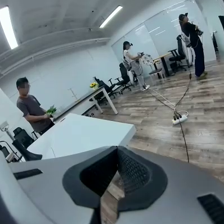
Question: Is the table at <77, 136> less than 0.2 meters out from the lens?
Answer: no

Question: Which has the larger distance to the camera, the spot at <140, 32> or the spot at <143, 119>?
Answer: the spot at <140, 32>

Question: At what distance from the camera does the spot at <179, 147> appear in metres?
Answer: approximately 0.70 meters

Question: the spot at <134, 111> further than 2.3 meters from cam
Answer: no

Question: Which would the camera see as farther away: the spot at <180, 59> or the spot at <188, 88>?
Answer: the spot at <180, 59>

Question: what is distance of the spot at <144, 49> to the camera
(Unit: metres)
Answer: approximately 2.86 meters

